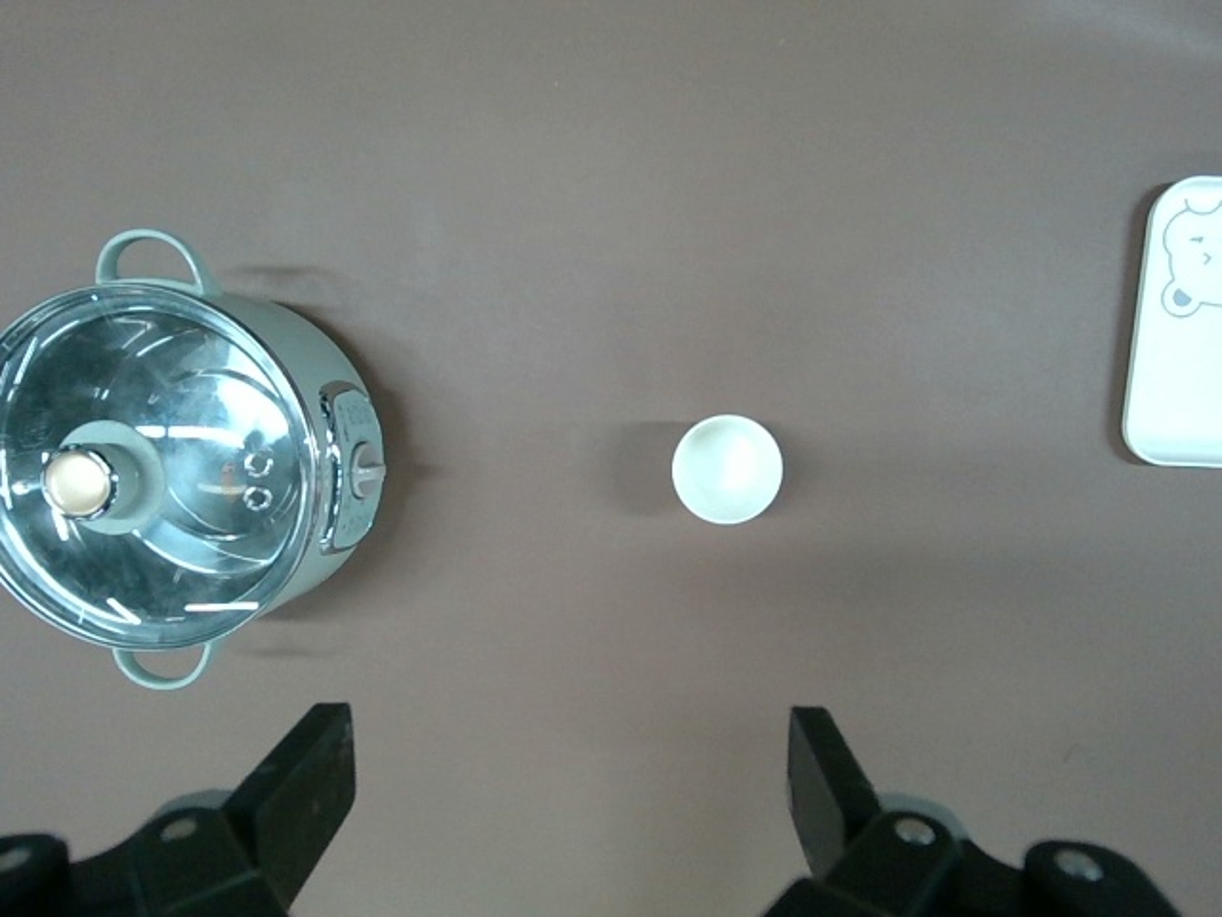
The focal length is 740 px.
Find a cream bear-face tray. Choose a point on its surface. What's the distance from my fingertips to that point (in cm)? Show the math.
Where the fingertips would meet: pixel (570, 746), depth ≈ 16.4 cm
Cream bear-face tray: pixel (1173, 402), depth ≈ 58.2 cm
Ahead = object depth - fingertip depth = 58.2 - 16.4 = 41.8 cm
Right of the fingertips ≈ 45.2 cm
Down from the fingertips ≈ -11.4 cm
Total distance = √(ahead² + right² + down²) = √(41.8² + 45.2² + (-11.4)²) = 62.6 cm
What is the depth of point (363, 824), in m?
0.65
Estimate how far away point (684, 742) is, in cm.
63.3
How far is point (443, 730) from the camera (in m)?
0.64
